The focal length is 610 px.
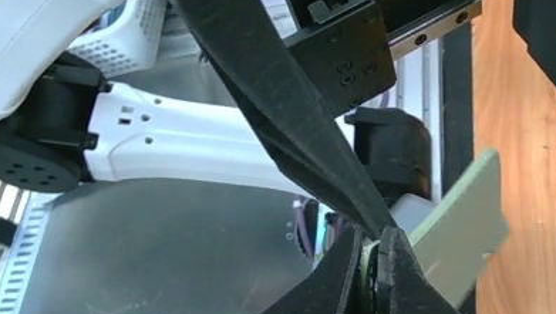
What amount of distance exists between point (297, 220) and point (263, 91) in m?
0.448

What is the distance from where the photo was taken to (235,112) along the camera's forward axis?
48.3 centimetres

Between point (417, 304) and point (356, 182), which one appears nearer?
point (417, 304)

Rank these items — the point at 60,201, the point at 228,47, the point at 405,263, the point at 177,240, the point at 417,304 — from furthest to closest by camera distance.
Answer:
the point at 60,201 > the point at 177,240 > the point at 228,47 > the point at 405,263 > the point at 417,304

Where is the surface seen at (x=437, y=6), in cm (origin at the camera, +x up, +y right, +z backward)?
(6.2, 6.5, -24.4)

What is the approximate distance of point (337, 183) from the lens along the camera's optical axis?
198 millimetres

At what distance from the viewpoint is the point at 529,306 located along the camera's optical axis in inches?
20.01

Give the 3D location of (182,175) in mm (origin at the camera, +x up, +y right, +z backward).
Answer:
(-14, -69, -485)

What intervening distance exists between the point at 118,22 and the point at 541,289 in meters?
0.540

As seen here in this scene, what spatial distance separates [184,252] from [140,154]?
23.2 centimetres

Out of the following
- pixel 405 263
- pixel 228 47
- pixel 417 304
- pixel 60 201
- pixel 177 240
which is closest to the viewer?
pixel 417 304

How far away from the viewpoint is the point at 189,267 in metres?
0.666

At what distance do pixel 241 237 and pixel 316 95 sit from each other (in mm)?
482

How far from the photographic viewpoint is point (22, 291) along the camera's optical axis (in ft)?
2.418

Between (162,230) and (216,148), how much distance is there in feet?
0.861

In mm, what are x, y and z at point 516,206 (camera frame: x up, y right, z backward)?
(-48, 228, -556)

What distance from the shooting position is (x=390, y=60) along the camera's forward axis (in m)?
0.237

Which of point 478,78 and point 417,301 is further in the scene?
point 478,78

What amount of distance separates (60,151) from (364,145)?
0.218 meters

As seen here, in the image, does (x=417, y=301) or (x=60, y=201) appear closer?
(x=417, y=301)

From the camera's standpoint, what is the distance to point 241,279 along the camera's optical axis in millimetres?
637

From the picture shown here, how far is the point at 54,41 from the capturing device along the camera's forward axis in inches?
14.14

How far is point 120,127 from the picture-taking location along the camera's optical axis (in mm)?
471
